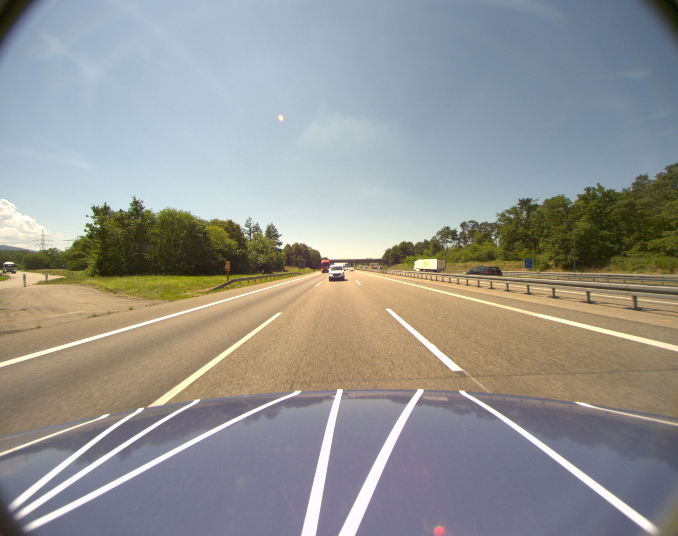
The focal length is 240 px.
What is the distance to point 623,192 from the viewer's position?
53576 mm

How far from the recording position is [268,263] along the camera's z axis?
4680cm

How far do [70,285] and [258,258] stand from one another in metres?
30.2

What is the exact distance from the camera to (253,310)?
9.79m

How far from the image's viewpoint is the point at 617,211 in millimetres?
42390

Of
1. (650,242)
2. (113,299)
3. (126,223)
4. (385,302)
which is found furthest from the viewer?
(650,242)

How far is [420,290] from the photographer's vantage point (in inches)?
572

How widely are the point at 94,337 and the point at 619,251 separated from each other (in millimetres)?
71358

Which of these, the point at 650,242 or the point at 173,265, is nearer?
the point at 173,265

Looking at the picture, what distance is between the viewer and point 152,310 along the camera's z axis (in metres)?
10.5

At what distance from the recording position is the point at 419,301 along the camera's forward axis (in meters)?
10.3

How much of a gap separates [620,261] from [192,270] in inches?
2673

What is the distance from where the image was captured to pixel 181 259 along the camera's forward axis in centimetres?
3542

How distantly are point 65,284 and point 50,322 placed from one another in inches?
834

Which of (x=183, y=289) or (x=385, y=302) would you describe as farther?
(x=183, y=289)

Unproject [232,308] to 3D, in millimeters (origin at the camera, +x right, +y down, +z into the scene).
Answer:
(-4597, 1637, 10185)

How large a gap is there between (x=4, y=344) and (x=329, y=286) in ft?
51.7

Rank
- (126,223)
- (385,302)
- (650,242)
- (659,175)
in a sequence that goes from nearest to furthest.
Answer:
(385,302), (126,223), (650,242), (659,175)

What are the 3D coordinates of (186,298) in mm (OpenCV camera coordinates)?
(-8935, 1613, 13840)

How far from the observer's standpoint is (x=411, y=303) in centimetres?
1006

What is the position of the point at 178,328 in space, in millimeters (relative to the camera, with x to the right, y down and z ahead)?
(-4818, 1709, 7096)

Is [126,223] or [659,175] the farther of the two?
[659,175]

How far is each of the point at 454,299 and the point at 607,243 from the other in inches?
1954
